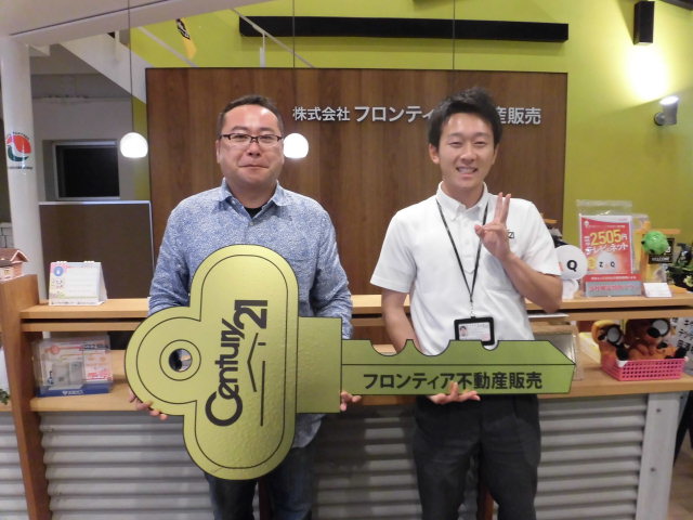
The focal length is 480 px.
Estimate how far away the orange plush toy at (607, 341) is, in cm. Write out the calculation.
Opposite edges: (618, 323), (618, 360)
True span ≈ 14.5 cm
Span in the image = 360 - 323 = 37 px
Distance from the camera = focal length × true span / span in the image = 480 × 14.5 / 37 = 188.1 cm
